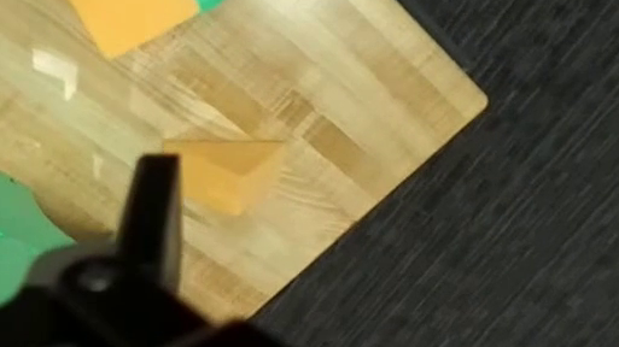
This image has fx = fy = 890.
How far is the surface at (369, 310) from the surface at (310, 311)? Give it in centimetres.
Roughly 16 cm.
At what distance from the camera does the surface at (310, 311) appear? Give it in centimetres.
231 cm from the camera.
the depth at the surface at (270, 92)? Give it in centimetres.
Approximately 69 cm.
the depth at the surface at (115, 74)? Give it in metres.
0.64 m from the camera.
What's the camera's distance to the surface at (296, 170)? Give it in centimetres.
About 74 cm from the camera.
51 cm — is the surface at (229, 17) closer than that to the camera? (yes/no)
no
